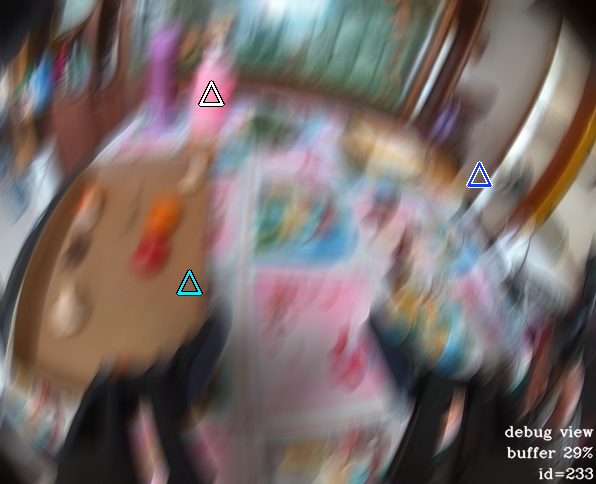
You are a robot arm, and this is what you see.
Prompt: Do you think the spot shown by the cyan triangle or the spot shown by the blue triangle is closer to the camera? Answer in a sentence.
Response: That would be the spot shown by the cyan triangle.

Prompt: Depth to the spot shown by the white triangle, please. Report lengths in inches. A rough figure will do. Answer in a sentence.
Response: It's 13 inches away.

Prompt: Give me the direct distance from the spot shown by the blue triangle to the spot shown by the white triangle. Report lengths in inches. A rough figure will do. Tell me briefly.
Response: Straight line: 68 inches.

